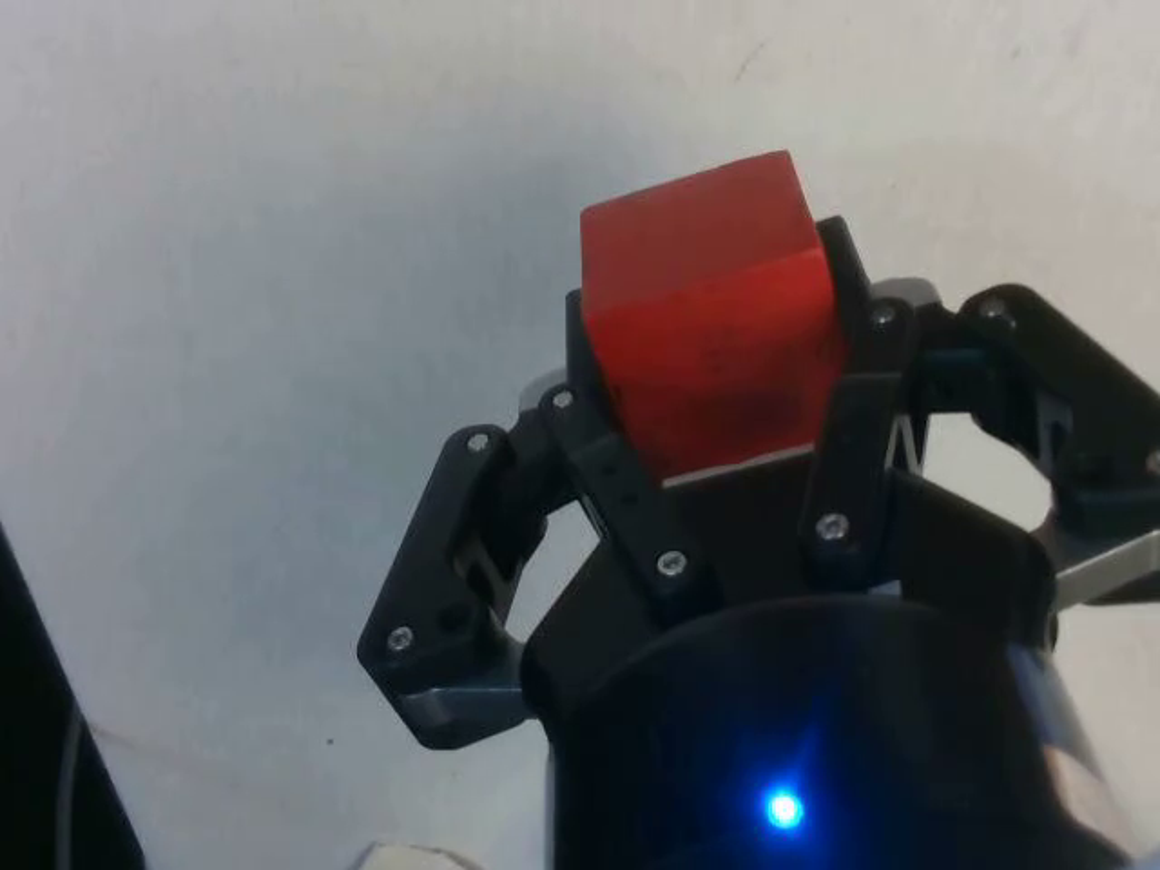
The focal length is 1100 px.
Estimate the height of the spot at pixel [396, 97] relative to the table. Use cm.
0.0cm
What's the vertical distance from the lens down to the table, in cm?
35.5cm
